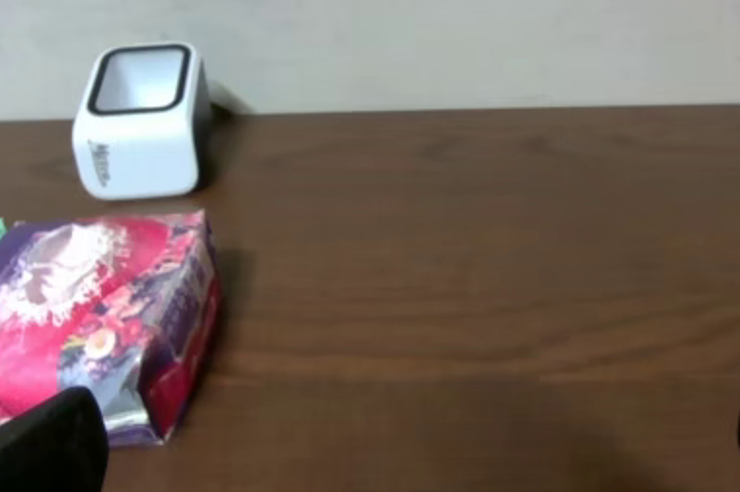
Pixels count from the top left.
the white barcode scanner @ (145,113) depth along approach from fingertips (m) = 0.377
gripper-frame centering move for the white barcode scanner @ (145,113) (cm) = left 19.7 and down 5.8
